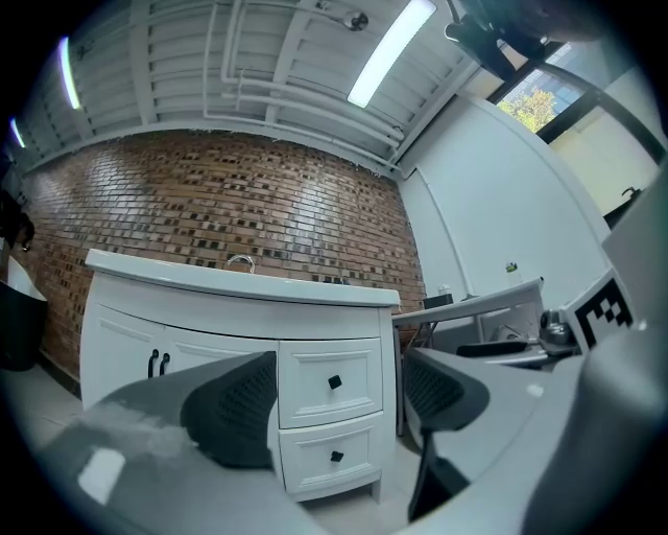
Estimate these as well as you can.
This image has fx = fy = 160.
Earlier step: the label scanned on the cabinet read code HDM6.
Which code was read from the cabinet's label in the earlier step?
HDM6
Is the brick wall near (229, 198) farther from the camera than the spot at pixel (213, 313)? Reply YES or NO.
YES.
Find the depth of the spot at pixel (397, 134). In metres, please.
That's 1.381 m.
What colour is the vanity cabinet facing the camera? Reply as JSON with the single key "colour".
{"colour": "white"}
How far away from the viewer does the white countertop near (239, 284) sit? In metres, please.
I'd say 0.319 m.
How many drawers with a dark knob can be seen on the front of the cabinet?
Two drawers
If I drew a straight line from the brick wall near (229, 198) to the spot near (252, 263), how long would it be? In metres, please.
It comes to 0.539 m.
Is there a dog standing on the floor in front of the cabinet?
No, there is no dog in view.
